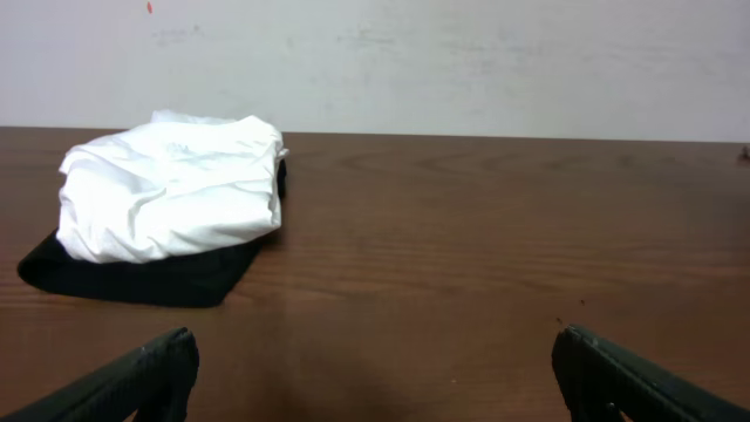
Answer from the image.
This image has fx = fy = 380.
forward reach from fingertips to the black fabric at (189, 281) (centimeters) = 18
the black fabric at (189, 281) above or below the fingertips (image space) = above
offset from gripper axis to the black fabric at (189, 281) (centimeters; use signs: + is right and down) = (-15, 11)
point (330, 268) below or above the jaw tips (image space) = above
